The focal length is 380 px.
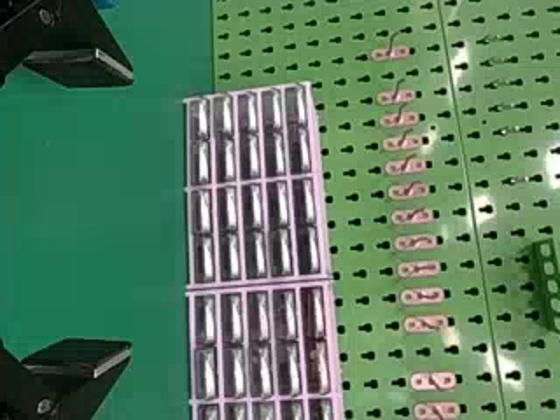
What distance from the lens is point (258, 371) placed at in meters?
0.56

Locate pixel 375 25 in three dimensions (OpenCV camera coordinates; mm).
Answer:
(205, -396, 795)

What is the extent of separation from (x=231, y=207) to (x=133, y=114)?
19.6 cm

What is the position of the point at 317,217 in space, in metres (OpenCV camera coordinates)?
(0.059, 0.012, 0.585)

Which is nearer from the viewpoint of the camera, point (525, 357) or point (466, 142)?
point (525, 357)

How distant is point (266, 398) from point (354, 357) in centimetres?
20.4

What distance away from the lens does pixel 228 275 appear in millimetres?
605

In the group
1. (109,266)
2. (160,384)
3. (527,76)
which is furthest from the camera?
(527,76)

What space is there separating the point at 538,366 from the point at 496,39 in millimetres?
637

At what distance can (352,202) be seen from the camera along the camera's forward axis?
0.73 metres

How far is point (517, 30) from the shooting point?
2.405ft

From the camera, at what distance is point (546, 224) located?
657 mm

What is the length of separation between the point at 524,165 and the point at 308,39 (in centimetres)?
51.2

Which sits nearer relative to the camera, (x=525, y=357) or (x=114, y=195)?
(x=114, y=195)

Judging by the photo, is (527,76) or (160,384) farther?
(527,76)

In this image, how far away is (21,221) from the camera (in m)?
0.34

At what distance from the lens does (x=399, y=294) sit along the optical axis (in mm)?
687

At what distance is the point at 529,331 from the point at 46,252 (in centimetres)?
73.1

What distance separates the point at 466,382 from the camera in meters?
0.64

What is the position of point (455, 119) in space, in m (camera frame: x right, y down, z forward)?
(0.350, -0.180, 0.725)

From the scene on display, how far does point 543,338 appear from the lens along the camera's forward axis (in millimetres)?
624

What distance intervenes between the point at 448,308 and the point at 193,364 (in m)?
0.45

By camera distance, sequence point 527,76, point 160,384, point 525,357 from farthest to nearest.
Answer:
1. point 527,76
2. point 525,357
3. point 160,384
